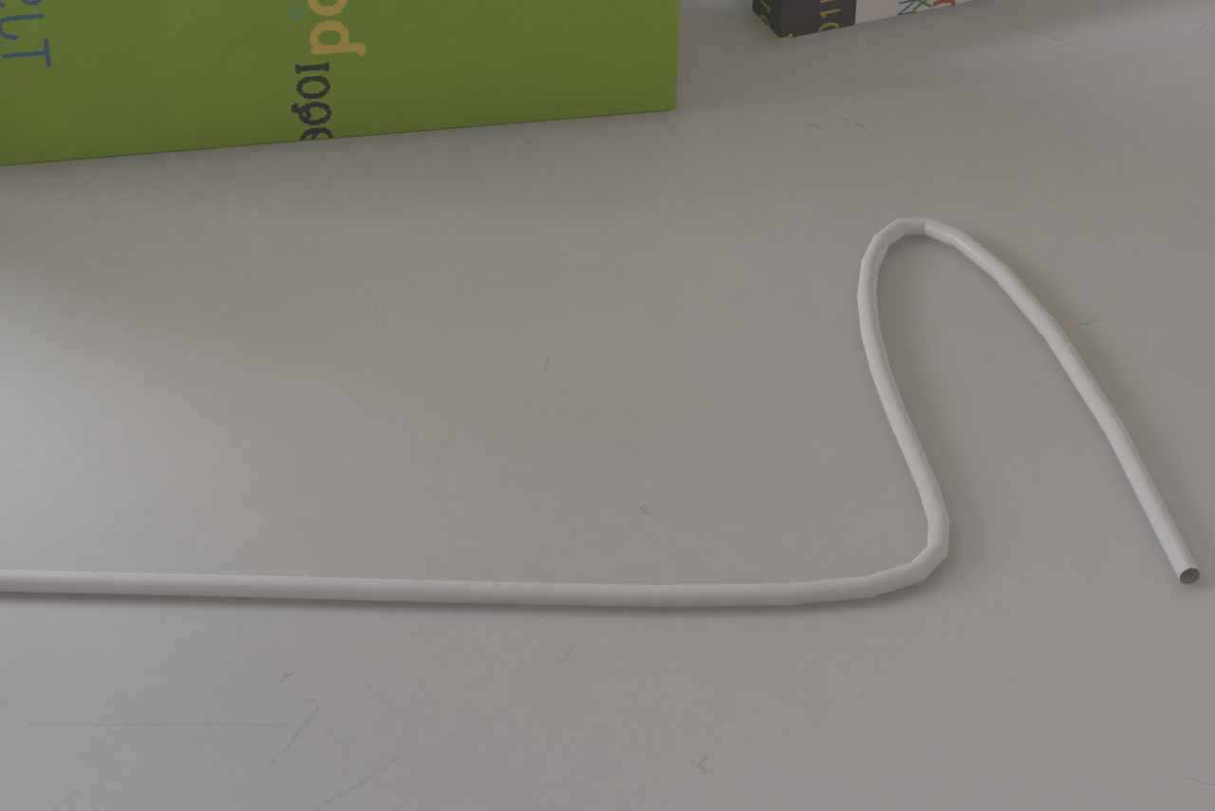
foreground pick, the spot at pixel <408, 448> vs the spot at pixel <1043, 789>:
the spot at pixel <1043, 789>
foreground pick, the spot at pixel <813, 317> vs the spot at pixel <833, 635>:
the spot at pixel <833, 635>
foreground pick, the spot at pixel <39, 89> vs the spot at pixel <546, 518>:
the spot at pixel <546, 518>
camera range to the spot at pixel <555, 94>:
51.3 cm
